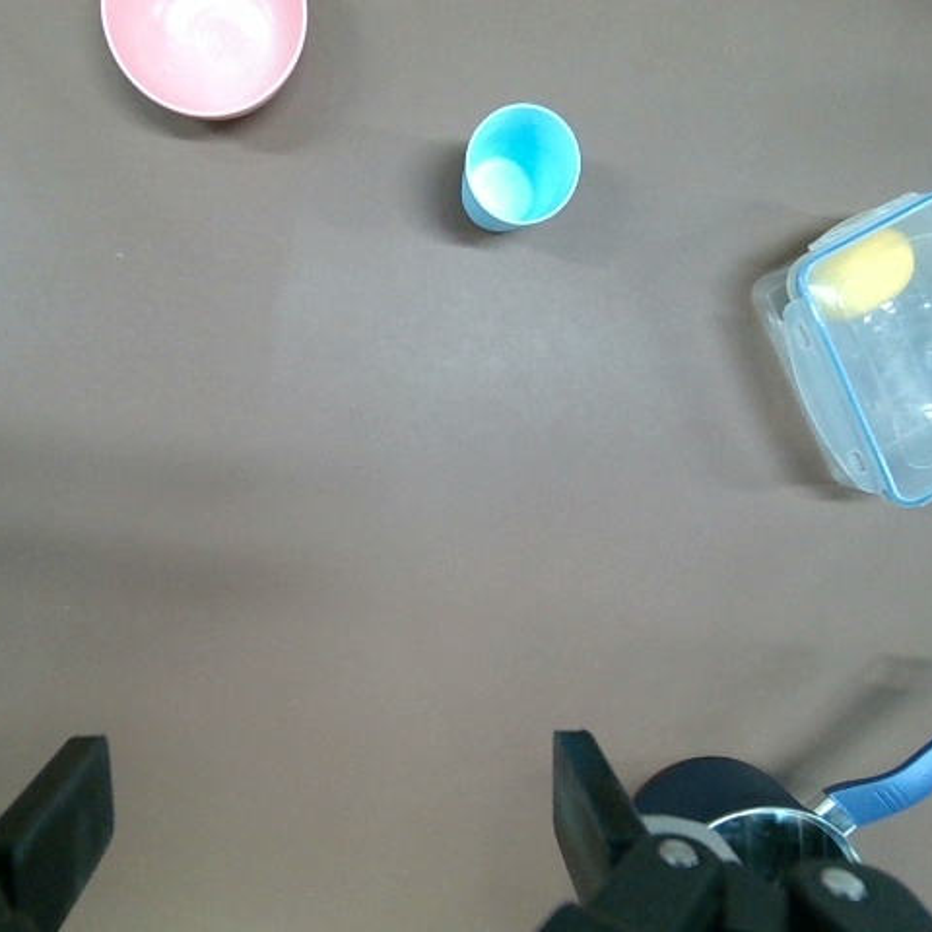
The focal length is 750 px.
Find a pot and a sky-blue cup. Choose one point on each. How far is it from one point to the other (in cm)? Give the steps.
Pot: pixel (721, 804), depth ≈ 56.6 cm
Sky-blue cup: pixel (519, 167), depth ≈ 53.5 cm
Offset across the image ≈ 49.7 cm
Depth offset = 56.6 − 53.5 = 3.1 cm
Straight-line distance = √(offset across the image² + depth offset²) = √(49.7² + 3.1²) = 49.8 cm
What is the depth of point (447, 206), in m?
0.57
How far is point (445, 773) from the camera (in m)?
0.64
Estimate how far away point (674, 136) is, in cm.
57.2
